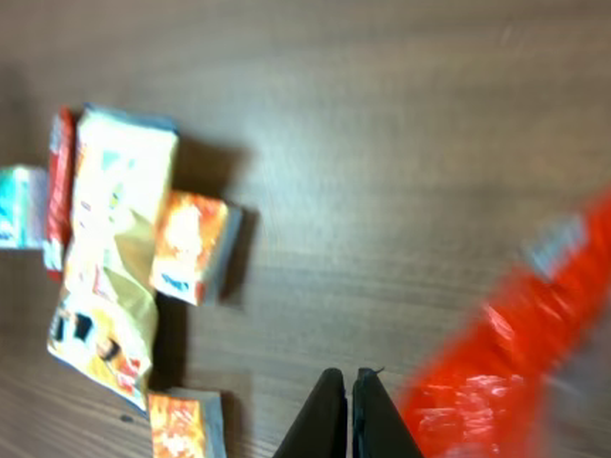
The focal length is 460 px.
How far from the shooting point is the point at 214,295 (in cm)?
34.7

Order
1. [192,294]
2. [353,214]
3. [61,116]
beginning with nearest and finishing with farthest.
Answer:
[353,214] < [192,294] < [61,116]

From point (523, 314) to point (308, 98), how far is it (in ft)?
0.645

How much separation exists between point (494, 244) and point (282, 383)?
0.171m

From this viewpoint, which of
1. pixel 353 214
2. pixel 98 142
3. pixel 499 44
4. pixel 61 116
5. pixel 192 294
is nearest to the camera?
pixel 499 44

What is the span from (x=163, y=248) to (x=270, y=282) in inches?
3.10

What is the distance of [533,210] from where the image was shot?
0.245 metres

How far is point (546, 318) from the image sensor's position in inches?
9.46

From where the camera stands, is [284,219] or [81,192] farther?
[81,192]

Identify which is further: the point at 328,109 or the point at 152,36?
the point at 152,36

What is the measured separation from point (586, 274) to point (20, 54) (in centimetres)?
54.5

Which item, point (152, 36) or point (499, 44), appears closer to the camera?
point (499, 44)

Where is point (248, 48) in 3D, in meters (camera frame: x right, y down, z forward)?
(-0.041, -0.135, 0.346)

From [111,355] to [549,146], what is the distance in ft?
1.104

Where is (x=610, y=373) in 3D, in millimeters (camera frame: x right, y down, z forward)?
(158, 75, 224)

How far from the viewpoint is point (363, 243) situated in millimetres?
295

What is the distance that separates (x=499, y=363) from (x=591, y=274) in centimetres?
7.0

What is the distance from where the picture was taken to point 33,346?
1.504 ft

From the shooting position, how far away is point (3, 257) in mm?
487

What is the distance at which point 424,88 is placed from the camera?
278mm

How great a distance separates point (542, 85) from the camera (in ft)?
0.802

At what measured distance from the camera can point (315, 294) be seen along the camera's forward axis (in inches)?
12.27

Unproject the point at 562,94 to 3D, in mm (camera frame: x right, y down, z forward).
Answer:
(142, -74, 239)
